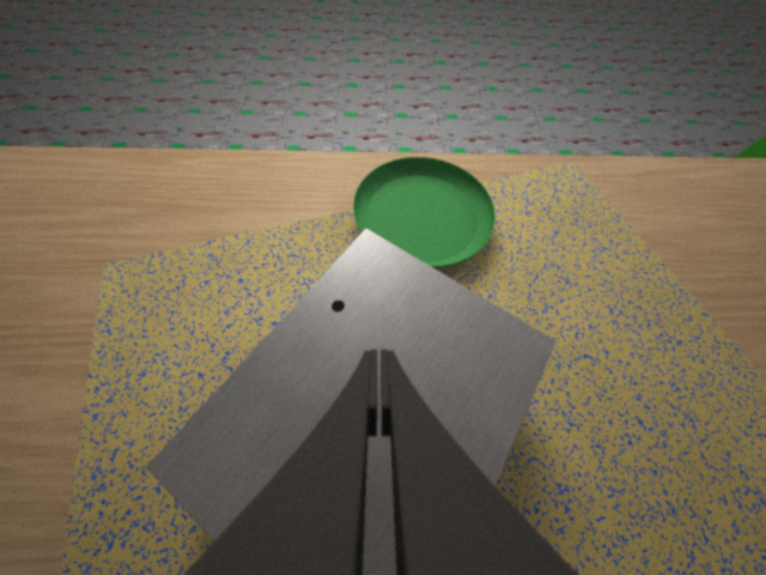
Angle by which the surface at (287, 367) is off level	0 deg
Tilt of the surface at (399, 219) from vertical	90 deg
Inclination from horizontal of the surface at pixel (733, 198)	0 deg
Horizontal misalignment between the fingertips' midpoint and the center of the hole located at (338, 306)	0.055 m
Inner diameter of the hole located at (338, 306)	0.009 m
